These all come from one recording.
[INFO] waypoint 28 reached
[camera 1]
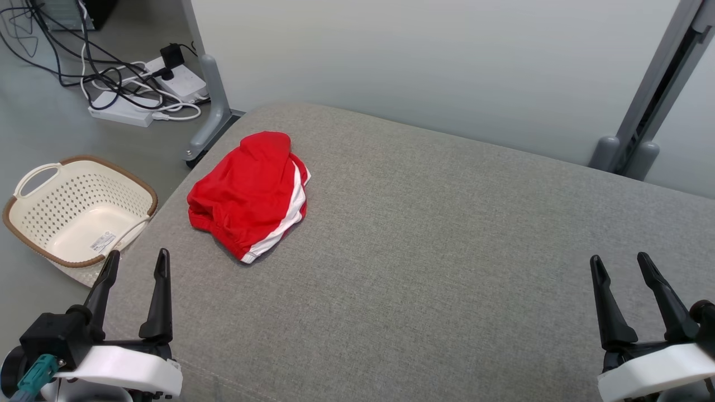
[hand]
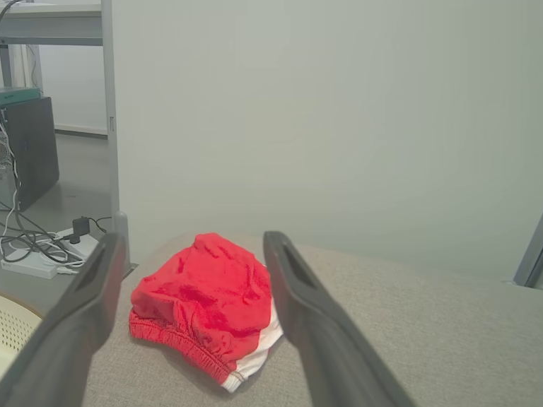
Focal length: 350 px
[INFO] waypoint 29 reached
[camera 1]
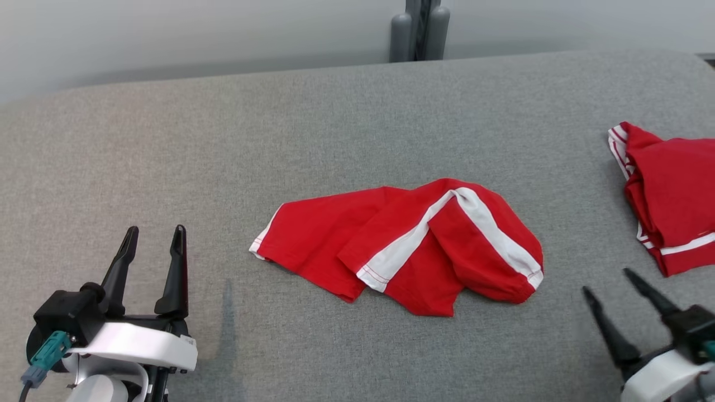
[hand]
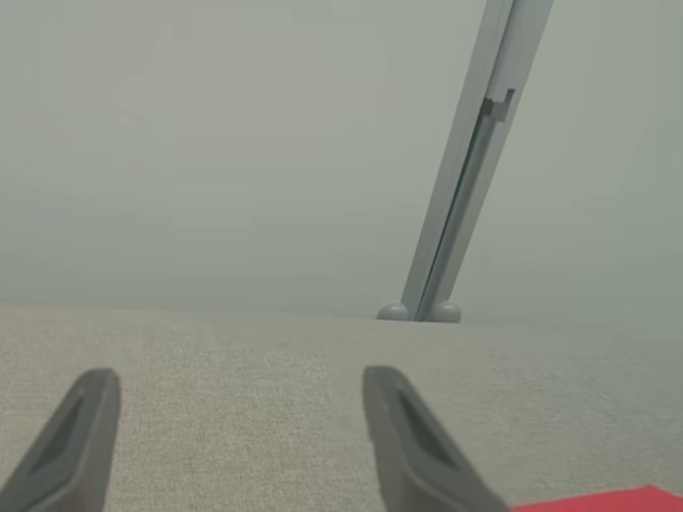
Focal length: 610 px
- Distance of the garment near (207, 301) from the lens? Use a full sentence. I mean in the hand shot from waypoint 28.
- Along the camera's viewing axis, the garment near (207, 301) is 13.7 inches out.
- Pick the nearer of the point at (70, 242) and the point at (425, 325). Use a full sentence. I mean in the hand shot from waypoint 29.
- Between the point at (70, 242) and the point at (425, 325), the one more in the foreground is the point at (425, 325).
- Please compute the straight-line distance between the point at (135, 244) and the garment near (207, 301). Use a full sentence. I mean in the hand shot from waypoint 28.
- The actual distance between the point at (135, 244) and the garment near (207, 301) is close to 27.4 inches.
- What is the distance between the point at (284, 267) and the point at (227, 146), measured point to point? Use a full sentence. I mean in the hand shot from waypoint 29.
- Taking depth into account, the point at (284, 267) and the point at (227, 146) are 6.2 inches apart.
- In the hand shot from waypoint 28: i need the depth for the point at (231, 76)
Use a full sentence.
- The range from the camera to the point at (231, 76) is 30.7 inches.
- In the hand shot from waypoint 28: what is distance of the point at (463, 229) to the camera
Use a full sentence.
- The picture puts the point at (463, 229) at a depth of 32.9 inches.
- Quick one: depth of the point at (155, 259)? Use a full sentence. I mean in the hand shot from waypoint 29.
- The picture puts the point at (155, 259) at a depth of 26.5 inches.
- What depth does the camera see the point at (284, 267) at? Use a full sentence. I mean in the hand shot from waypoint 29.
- Relative to the camera, the point at (284, 267) sits at a depth of 28.8 inches.
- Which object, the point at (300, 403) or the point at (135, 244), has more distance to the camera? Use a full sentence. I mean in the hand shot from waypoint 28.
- Out of the point at (300, 403) and the point at (135, 244), the one further from the camera is the point at (135, 244).
